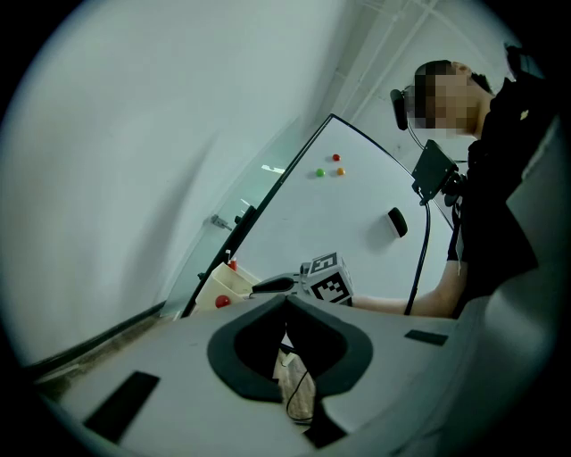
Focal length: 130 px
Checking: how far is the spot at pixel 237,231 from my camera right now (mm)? Around 369 millimeters.
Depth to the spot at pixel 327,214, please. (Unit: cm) Roughly 41.2 centimeters.
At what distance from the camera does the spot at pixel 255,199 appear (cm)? 125.9 centimeters from the camera.
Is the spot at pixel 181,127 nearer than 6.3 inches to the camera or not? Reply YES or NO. NO
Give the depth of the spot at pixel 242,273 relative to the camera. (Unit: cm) It's roughly 35.4 centimeters from the lens.
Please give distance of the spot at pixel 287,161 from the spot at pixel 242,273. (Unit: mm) They're about 1525 millimeters apart.
